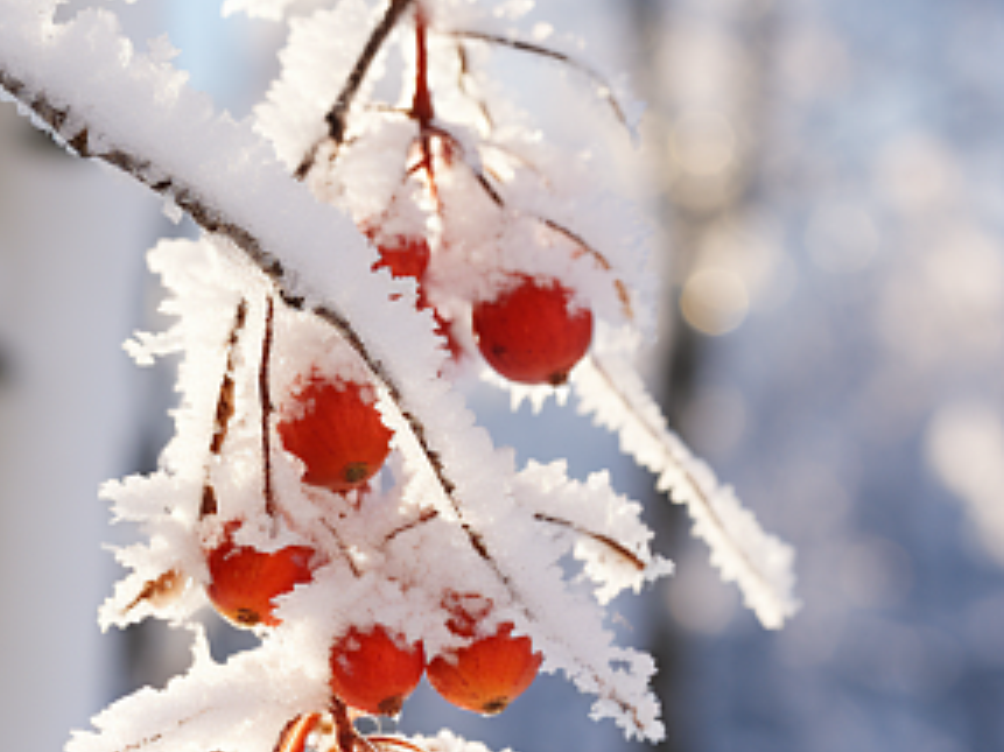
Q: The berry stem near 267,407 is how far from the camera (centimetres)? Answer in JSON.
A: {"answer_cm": 15.0}
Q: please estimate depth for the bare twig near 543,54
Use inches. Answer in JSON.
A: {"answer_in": 6.9}
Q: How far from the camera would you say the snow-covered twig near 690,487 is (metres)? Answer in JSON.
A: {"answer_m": 0.170}
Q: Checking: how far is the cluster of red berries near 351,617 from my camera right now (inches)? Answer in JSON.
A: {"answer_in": 5.8}
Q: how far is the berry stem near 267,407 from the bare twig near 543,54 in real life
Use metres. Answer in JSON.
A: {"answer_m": 0.048}
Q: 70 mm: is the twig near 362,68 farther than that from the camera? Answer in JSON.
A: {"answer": true}
